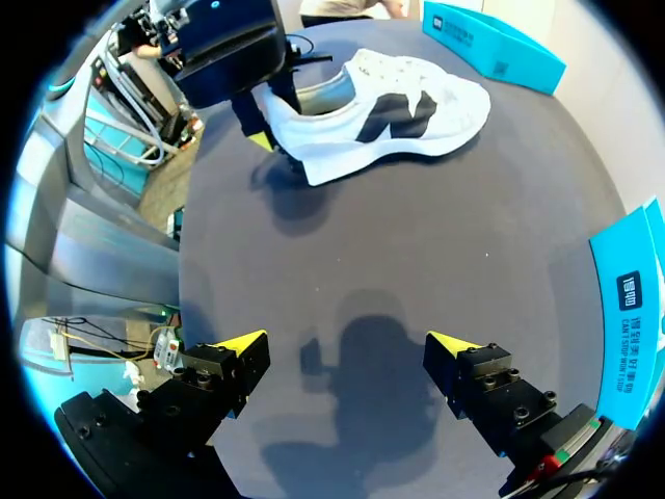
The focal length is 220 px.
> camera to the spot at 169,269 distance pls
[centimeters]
47.6
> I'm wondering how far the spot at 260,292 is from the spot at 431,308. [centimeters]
18.6
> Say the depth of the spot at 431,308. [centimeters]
20.6
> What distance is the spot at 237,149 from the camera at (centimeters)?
29.9
